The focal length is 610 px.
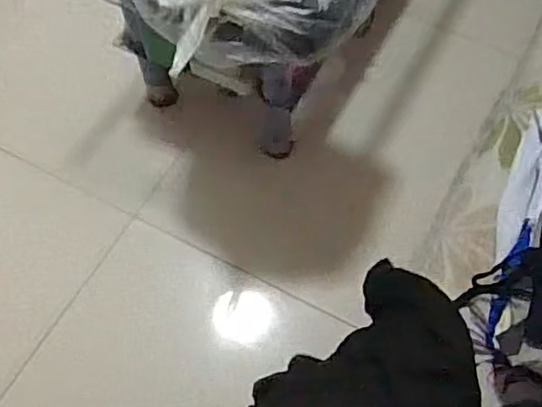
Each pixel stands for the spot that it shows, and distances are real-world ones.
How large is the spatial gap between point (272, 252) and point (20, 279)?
1.805 feet

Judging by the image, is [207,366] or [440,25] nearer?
[207,366]

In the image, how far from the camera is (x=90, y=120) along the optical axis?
1.52 meters

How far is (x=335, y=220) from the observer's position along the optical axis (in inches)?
53.44

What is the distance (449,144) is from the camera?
4.267ft

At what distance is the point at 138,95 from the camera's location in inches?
58.39

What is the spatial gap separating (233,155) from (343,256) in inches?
13.50

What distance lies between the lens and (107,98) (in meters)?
1.50

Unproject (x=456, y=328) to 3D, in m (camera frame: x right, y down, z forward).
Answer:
(0.216, 0.146, 0.697)

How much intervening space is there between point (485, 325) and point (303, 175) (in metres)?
0.73

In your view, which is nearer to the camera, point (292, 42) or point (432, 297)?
point (432, 297)

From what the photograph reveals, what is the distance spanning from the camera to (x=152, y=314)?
1212 millimetres

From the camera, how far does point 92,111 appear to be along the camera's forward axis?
1.51 meters

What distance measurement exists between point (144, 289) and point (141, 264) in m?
0.05

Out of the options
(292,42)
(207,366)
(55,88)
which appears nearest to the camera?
(292,42)

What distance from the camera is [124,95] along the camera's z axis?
148.6cm

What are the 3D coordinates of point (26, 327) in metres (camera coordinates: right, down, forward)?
(-0.474, 0.242, 1.180)

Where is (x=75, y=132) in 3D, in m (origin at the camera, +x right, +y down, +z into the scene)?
(-0.479, -0.169, 1.530)

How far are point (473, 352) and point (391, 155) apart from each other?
0.79 m

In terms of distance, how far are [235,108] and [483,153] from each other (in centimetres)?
65.9

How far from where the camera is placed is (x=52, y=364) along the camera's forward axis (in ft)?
3.79

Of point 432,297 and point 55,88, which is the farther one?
point 55,88

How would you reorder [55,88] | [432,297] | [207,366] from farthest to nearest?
1. [55,88]
2. [207,366]
3. [432,297]
